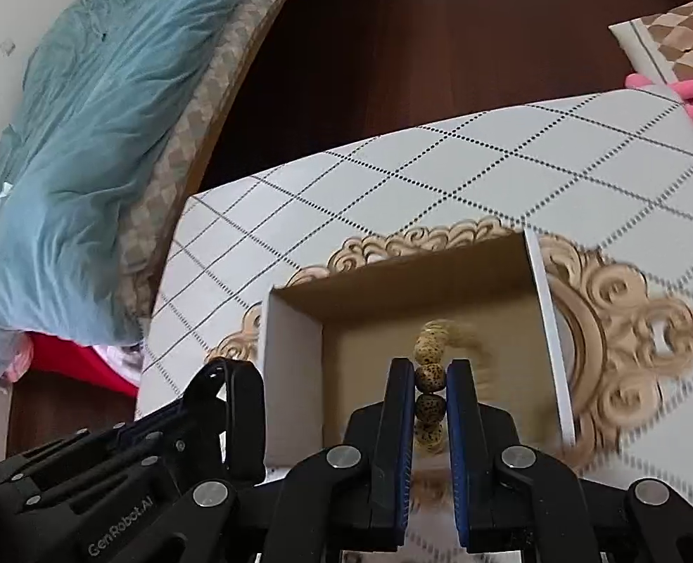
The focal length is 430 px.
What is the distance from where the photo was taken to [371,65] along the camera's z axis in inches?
48.39

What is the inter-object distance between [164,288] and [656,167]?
1.680 ft

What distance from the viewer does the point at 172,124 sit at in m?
0.659

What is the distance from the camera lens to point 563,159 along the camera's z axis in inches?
11.93

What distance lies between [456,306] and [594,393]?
112 mm

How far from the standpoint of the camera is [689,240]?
0.228 meters

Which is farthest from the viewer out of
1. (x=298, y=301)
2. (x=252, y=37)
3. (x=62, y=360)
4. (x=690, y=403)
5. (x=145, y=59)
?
(x=252, y=37)

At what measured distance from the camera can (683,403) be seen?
0.196 m

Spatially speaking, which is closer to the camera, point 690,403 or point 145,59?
point 690,403

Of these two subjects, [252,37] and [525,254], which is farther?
[252,37]

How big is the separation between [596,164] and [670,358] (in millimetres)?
162

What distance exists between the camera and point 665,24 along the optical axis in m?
0.511

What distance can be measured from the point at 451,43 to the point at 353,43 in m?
0.383

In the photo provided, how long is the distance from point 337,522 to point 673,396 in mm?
241

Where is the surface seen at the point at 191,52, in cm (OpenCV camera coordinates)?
(-30.2, -40.7, 68.1)

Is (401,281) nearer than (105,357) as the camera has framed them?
Yes

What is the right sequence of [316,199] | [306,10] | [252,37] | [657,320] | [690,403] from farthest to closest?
[306,10] → [252,37] → [316,199] → [657,320] → [690,403]

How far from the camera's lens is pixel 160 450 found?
0.497ft

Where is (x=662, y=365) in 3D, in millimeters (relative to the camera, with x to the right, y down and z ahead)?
(191, 55, 213)

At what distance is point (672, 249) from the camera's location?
23.3 cm

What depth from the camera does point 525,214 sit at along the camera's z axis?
302 mm

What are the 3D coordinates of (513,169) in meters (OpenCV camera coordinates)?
(0.133, -0.090, 0.322)

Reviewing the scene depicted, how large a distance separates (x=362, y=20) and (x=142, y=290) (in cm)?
128.8
